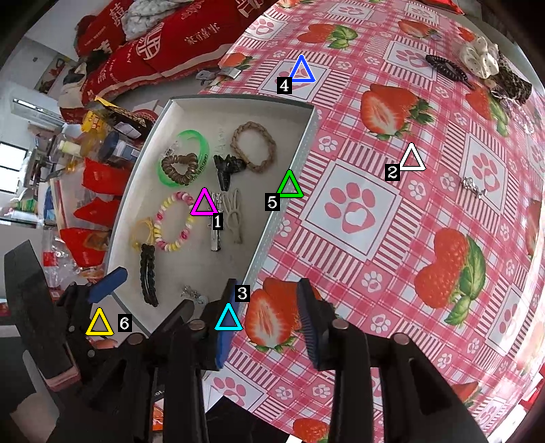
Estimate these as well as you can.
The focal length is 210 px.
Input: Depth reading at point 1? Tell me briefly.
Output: Roughly 22.1 centimetres.
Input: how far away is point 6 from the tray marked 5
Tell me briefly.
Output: roughly 120.2 centimetres
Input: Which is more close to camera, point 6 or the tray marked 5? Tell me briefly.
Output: Closer: the tray marked 5
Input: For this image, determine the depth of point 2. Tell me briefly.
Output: Point 2 sits about 15.7 centimetres away.
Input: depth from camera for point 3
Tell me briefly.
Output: Depth: 9.0 centimetres.
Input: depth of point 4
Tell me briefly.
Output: Looks like 20.4 centimetres.
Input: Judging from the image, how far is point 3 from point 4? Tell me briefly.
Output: Estimated: 28.0 centimetres.
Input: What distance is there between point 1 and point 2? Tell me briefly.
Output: Roughly 22.1 centimetres.
